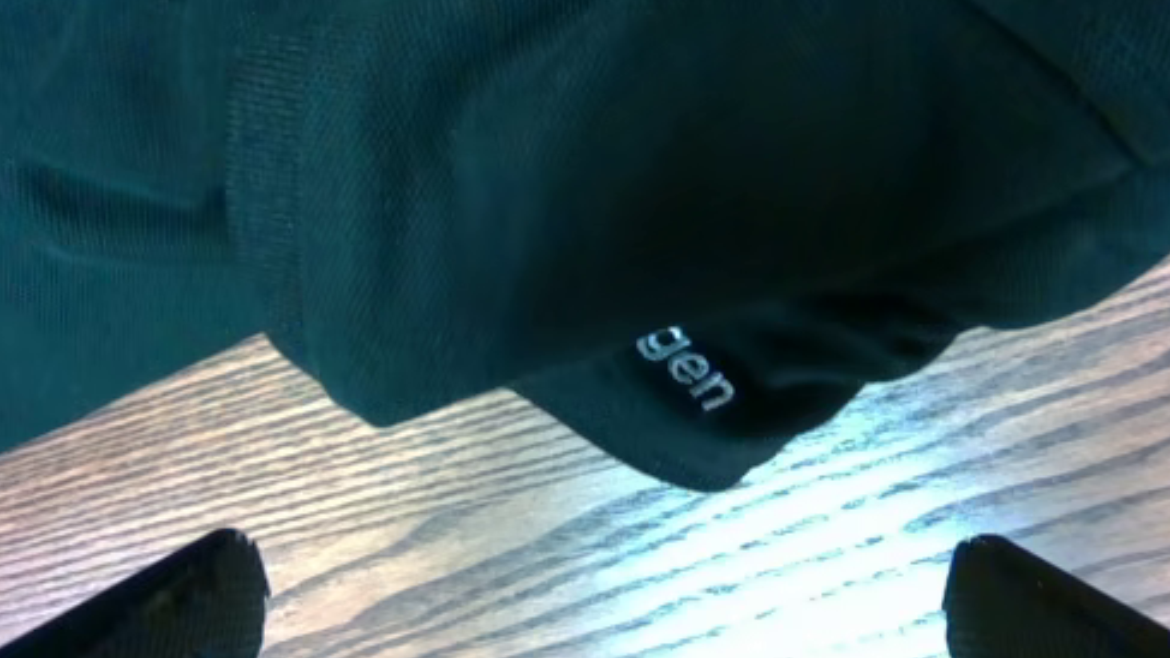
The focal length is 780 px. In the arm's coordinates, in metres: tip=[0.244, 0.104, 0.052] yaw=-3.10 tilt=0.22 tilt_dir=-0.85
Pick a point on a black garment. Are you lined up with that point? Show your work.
Black garment: at (462, 121)
Going straight down, the gripper lands at: (642, 412)
Error right in the picture ≈ -0.029 m
Error up in the picture ≈ 0.052 m
Picture right, in the arm's axes = (cos(yaw), sin(yaw)) = (cos(-3.10), sin(-3.10)) = (-0.999, -0.042)
Picture up, in the arm's axes = (-sin(yaw), cos(yaw)) = (0.042, -0.999)
Move = error right · picture right + error up · picture up = -0.029 · (-0.999, -0.042) + 0.052 · (0.042, -0.999) = (0.031, -0.051) m
Target = tip + move = (0.244, 0.104) + (0.031, -0.051) = (0.275, 0.053) m
Distance to move = √(0.031² + (-0.051)²) = 0.060 m
Lined up (within 0.02 m)? 0.060 ≥ 0.02, so no
